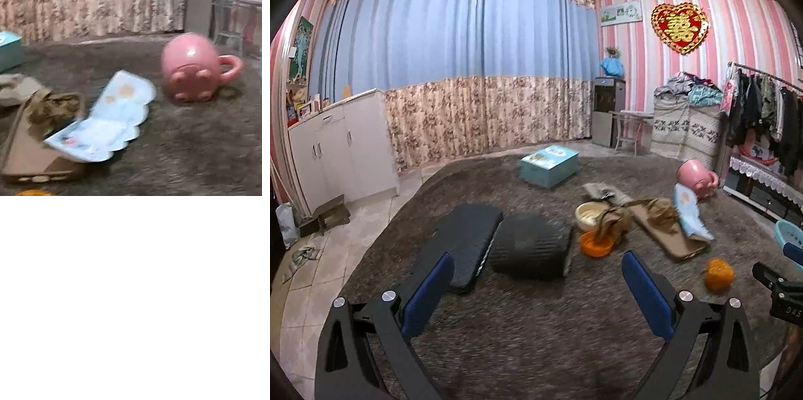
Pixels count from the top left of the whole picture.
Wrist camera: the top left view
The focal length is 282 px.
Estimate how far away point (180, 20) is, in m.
3.02
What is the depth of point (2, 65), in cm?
41.4
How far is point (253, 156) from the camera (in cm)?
25.3
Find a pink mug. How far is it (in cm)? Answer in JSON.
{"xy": [191, 74], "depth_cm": 32.8}
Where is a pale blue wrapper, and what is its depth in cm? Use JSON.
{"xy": [107, 124], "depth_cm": 28.1}
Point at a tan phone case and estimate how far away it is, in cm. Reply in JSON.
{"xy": [31, 151], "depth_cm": 24.6}
